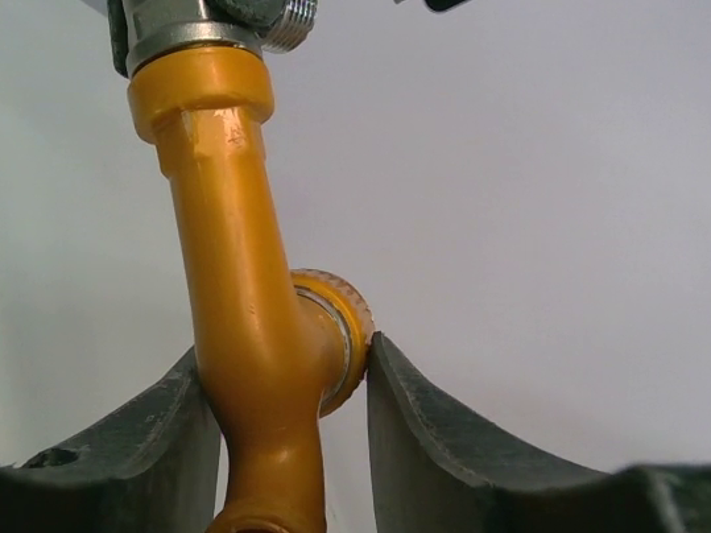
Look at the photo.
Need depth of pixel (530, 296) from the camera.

roughly 0.689 m

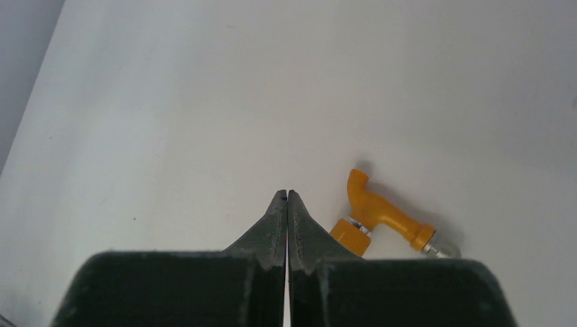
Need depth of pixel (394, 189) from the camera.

roughly 0.301 m

